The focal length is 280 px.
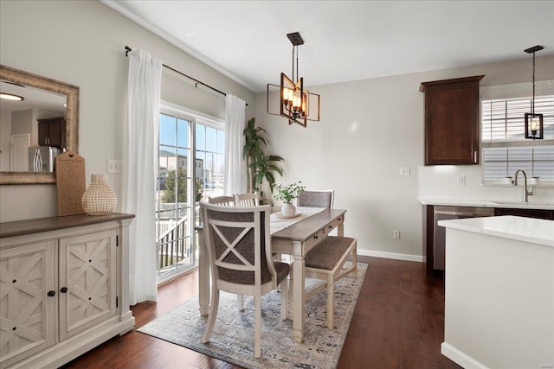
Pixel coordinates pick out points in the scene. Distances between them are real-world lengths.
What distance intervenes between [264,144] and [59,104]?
321 cm

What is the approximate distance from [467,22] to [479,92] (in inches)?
47.0

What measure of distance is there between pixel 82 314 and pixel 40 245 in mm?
563

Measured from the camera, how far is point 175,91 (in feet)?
10.7

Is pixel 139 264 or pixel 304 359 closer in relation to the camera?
pixel 304 359

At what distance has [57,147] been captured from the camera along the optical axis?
6.97 ft

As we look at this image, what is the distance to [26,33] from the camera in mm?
1946

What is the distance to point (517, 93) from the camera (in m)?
3.62

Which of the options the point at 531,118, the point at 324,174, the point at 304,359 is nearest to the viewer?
the point at 304,359

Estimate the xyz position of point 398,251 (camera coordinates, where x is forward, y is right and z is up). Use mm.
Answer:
(4180, 1807, -990)

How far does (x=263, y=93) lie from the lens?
16.7 ft

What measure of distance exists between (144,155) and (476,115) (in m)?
3.87

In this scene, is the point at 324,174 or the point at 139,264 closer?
the point at 139,264

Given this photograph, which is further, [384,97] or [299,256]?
[384,97]

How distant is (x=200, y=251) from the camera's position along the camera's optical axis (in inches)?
93.0

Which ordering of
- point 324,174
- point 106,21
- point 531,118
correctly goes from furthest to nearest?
point 324,174, point 531,118, point 106,21

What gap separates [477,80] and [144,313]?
448cm

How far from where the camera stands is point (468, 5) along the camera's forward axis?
8.11 ft

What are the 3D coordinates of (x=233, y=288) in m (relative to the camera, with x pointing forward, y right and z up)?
(1.98, -0.31, -0.73)

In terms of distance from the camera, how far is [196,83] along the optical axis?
141 inches

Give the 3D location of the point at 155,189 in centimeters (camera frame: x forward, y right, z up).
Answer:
(280, -121, -5)

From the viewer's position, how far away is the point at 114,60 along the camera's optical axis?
2.55 metres

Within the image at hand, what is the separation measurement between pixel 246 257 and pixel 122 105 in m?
1.89
